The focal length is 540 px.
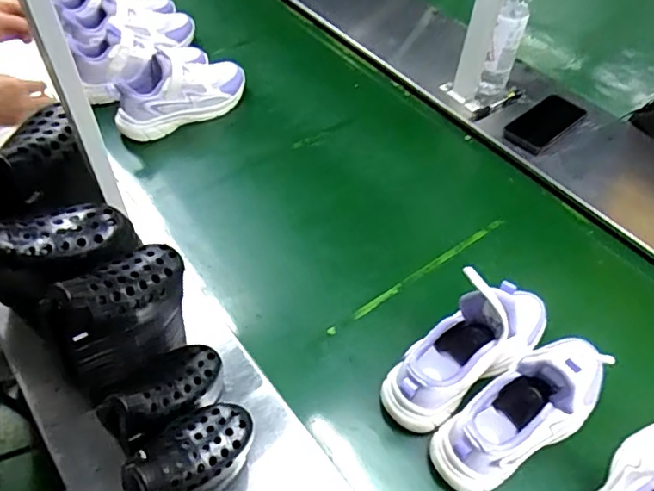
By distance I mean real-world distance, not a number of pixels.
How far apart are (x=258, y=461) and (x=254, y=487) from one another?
27 millimetres

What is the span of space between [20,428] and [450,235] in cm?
119.7

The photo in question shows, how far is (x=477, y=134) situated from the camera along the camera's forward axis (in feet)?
3.21

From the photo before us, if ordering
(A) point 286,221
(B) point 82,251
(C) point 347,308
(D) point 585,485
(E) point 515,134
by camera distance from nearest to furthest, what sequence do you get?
(B) point 82,251 → (D) point 585,485 → (C) point 347,308 → (A) point 286,221 → (E) point 515,134

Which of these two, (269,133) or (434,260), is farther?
(269,133)

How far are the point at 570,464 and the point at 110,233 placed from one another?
581 mm

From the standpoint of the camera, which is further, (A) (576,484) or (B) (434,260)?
(B) (434,260)

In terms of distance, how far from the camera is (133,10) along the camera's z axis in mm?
1055

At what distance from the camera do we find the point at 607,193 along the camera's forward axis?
89.4 centimetres

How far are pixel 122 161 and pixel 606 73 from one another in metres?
2.11

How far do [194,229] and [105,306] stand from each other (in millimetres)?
332

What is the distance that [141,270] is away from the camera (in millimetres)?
542

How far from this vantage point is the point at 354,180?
2.947ft

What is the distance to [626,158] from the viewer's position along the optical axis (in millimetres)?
912

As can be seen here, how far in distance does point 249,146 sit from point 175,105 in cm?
14.2

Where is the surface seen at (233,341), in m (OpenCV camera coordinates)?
(-0.119, 0.122, 0.684)

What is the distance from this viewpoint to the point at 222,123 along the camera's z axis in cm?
99.5

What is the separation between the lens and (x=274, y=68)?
110.8 centimetres

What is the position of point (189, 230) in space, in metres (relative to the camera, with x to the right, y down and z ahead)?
(-0.210, -0.023, 0.823)

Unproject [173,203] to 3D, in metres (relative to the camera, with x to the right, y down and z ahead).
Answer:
(-0.246, -0.067, 0.864)

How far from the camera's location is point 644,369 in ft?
2.31

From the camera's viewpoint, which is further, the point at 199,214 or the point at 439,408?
the point at 199,214

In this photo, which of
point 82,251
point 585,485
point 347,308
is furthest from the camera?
point 347,308
